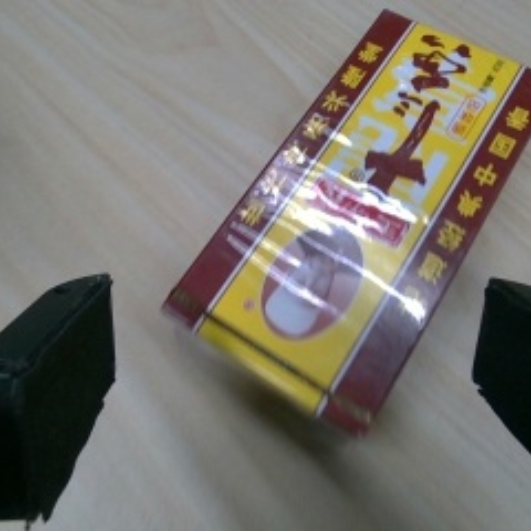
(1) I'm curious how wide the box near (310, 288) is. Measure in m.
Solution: About 0.06 meters, judging by the image.
